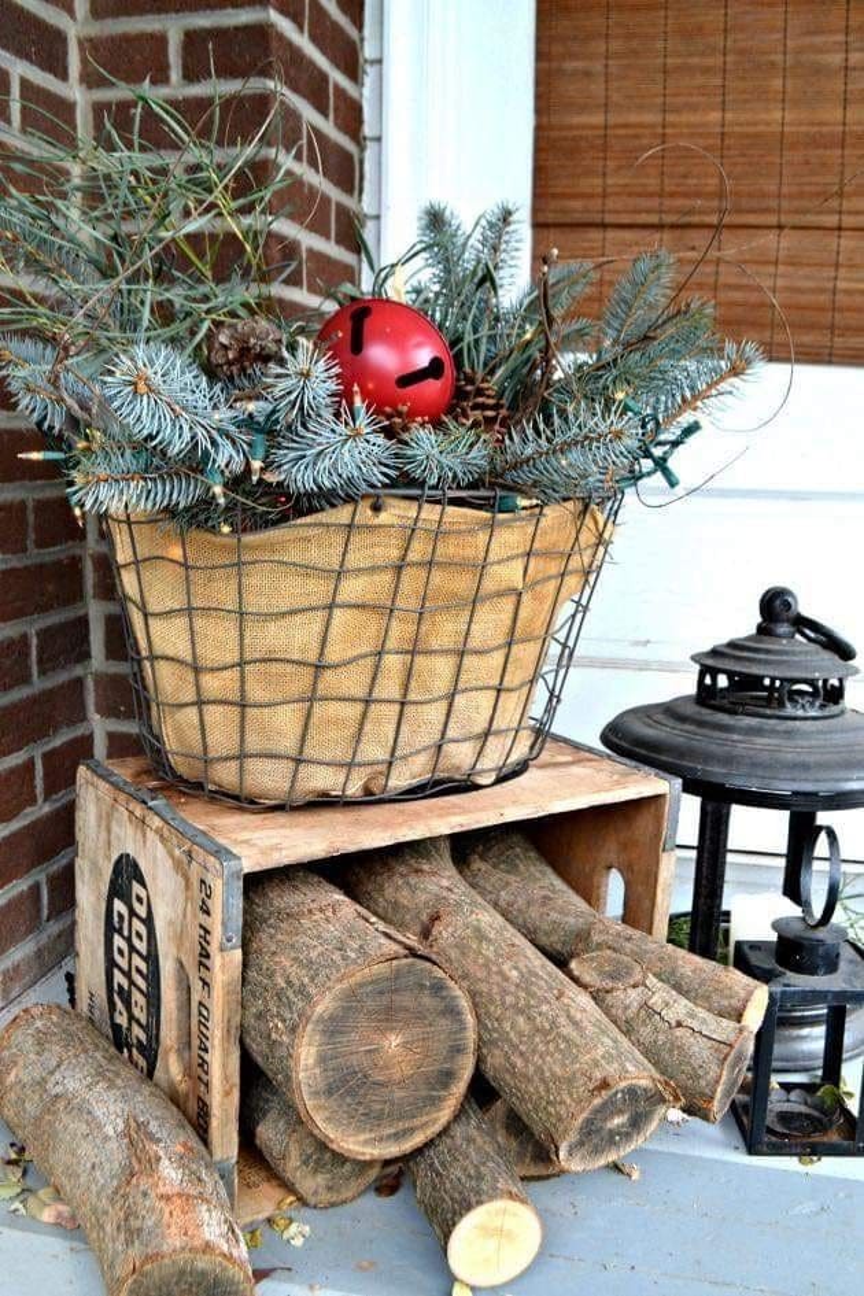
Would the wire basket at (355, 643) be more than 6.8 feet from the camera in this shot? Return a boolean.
False
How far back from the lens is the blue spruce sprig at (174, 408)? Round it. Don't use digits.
Four feet
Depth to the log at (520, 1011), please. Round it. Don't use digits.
Four feet
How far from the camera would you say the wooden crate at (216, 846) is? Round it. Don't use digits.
Four feet
